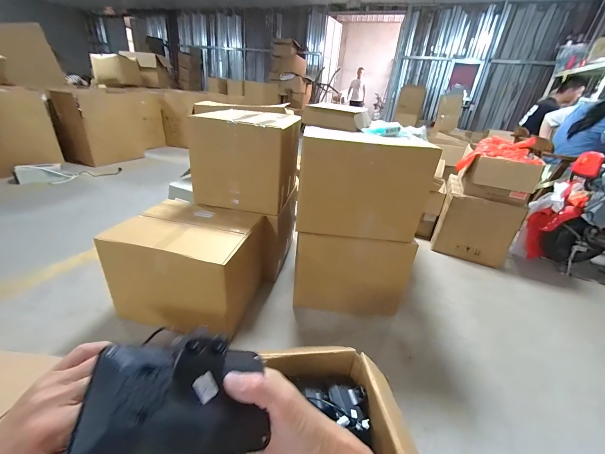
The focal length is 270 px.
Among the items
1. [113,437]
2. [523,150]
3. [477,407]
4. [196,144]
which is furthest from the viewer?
[523,150]

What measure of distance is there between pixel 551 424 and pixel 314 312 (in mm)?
898

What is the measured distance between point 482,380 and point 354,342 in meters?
0.481

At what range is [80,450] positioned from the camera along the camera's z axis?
0.184 m

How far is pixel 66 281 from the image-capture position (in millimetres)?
1256

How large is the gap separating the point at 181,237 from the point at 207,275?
20.3cm

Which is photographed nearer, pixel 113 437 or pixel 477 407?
pixel 113 437

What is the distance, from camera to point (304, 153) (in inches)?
40.91

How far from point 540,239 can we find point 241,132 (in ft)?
6.981

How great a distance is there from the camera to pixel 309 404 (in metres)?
0.280

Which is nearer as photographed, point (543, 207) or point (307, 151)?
point (307, 151)

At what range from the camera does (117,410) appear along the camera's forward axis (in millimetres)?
201

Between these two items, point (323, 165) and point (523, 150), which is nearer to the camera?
point (323, 165)

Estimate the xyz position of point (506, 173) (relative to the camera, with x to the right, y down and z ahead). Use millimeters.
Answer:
(1227, -321, 1643)

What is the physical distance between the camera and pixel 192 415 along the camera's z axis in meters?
0.231

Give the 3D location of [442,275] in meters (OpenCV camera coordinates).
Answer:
(0.967, 0.331, 1.880)

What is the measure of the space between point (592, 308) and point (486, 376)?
2.986ft

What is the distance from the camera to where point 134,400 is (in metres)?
0.209

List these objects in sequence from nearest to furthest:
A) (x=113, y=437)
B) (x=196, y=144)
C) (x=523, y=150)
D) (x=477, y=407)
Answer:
(x=113, y=437) < (x=477, y=407) < (x=196, y=144) < (x=523, y=150)

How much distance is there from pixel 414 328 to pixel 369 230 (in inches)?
18.99

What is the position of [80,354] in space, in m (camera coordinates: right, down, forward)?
(-0.219, 0.125, 0.264)

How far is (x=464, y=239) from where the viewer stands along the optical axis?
1.852 metres

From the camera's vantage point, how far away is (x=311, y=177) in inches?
42.89
